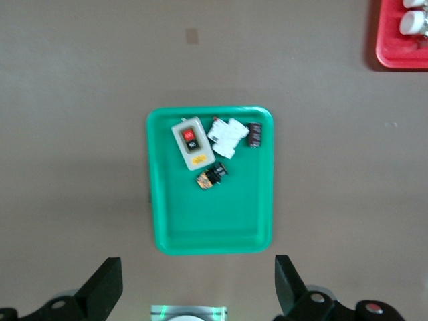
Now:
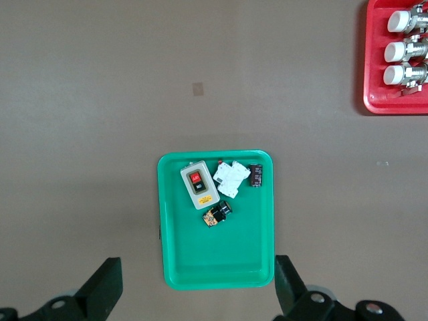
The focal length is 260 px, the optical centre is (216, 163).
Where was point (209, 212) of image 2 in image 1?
[203, 174]
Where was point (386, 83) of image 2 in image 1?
[402, 33]
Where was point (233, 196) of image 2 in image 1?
[229, 157]
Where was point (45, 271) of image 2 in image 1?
[28, 236]
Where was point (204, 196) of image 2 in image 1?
[198, 156]
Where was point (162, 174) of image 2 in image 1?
[152, 131]
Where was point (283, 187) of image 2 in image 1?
[284, 149]
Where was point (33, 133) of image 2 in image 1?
[6, 84]
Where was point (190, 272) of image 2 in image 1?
[183, 237]
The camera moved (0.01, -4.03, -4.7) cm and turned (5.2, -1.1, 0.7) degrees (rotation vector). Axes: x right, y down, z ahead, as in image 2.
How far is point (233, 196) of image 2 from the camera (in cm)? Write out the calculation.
Match in image 1: (229, 157)
Lens distortion: small
With the camera's turn undone = (229, 157) rotated by (-5.2, 1.1, -0.7) degrees = (234, 180)
Disparity in y = 180 − 196 = -16 px
Pixels from centre = 180 − 163 = 17 px
Depth = (focal length × move down − pixels from centre × move ahead) ÷ disparity = (260 × (-4.03) − 17 × (-4.7)) ÷ (-16) = (-1047.8 − (-79.9)) ÷ (-16) = -967.9 ÷ (-16) = 60.5 cm
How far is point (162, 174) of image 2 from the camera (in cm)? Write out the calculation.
Match in image 1: (152, 131)
Lens distortion: small
With the camera's turn undone = (152, 131) rotated by (-5.2, 1.1, -0.7) degrees = (157, 156)
Disparity in y = 156 − 174 = -18 px
Pixels from centre = 156 − 163 = -7 px
Depth = (focal length × move down − pixels from centre × move ahead) ÷ disparity = (260 × (-4.03) − (-7) × (-4.7)) ÷ (-18) = (-1047.8 − 32.9) ÷ (-18) = -1080.7 ÷ (-18) = 60.0 cm
